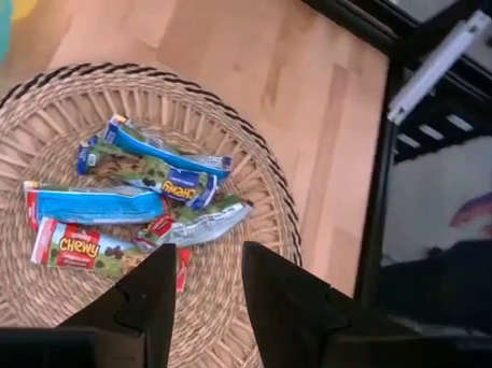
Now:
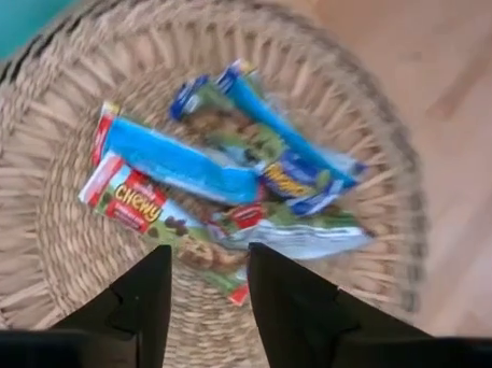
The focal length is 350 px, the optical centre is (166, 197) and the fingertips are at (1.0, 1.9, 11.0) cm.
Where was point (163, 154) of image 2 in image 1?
[84, 204]
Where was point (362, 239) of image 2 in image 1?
[246, 209]
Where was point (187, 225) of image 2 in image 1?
[122, 248]
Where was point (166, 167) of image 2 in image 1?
[91, 212]
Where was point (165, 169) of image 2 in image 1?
[91, 214]
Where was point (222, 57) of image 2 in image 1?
[100, 115]
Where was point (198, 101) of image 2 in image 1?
[96, 156]
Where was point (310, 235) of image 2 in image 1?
[210, 220]
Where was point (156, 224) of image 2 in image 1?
[99, 257]
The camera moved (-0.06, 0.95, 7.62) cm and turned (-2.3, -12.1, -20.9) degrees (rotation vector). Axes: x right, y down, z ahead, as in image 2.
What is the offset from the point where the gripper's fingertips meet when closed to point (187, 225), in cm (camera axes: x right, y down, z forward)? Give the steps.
Match in image 1: (122, 248)
Lens distortion: small
Corrected for the turn = (122, 248) rotated by (2.3, 12.1, 20.9) degrees = (182, 228)
Parallax in x = 182 - 187 = -5 px, too small to triangulate
Depth by eye ≈ 24.3 cm
Right of the camera = (x - centre x) * depth / focal length = (187 - 166) * 24.3 / 350 = 1.5 cm
Down from the camera = (y - centre y) * depth / focal length = (225 - 197) * 24.3 / 350 = 1.9 cm
Offset = (right, down, depth) - fingertips = (1.5, 1.9, 24.3) - (1.0, 1.9, 11.0) = (0.5, 0.0, 13.3) cm
Between the fingers? no
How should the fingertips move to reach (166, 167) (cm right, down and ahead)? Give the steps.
Match in image 1: (91, 212)
Lens distortion: small
Corrected for the turn = (91, 212) rotated by (2.3, 12.1, 20.9) degrees = (167, 184)
Parallax in y = 184 - 167 = 17 px
Pixels from centre = 184 - 197 = -13 px
Depth = (focal length * move down - pixels from centre * move ahead) / parallax = (350 * 0.95 - (-13) * 7.62) / 17 = (332.5 - (-99.06)) / 17 = 431.56 / 17 = 25.4 cm
Right of the camera = (x - centre x) * depth / focal length = (166 - 166) * 25.4 / 350 = 0.0 cm
Down from the camera = (y - centre y) * depth / focal length = (167 - 197) * 25.4 / 350 = -2.2 cm
Offset = (right, down, depth) - fingertips = (0.0, -2.2, 25.4) - (1.0, 1.9, 11.0) = (-1.0, -4.1, 14.4) cm
Between the fingers? no
